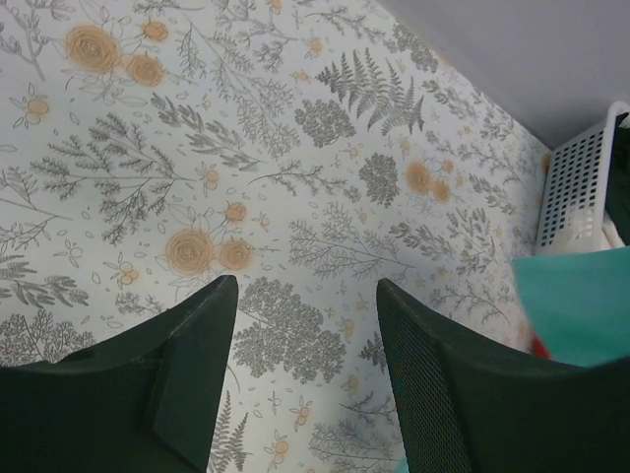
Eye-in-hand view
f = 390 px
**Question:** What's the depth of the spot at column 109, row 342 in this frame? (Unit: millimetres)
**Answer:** 84 millimetres or so.

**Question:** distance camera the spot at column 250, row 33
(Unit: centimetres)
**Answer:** The depth is 38.0 centimetres.

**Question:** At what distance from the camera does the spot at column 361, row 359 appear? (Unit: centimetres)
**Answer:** Roughly 40.7 centimetres from the viewpoint.

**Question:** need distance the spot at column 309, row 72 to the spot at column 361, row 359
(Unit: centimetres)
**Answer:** roughly 30.9 centimetres

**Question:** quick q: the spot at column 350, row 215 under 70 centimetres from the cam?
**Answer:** Yes.

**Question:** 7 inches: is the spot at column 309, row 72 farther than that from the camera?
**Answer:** Yes.

